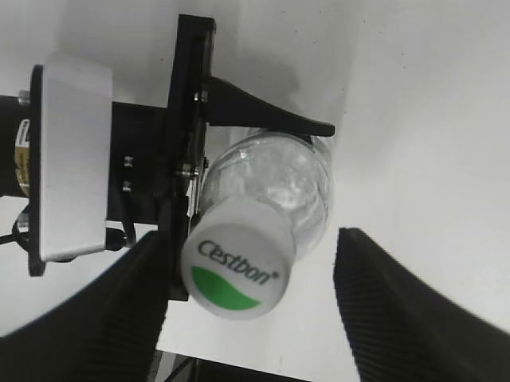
### How far is the cap from where the picture was taken, in inches? Leave out the unit.
4.2

### Please give the horizontal and the vertical move that line up the jaws with the cap. Report lengths in inches. Leave out the unit. Count right and down as positive.
(-0.2, -0.4)

### What is the current distance between the fingertips and the bottle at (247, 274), in inches? Leave out the unit.
0.5

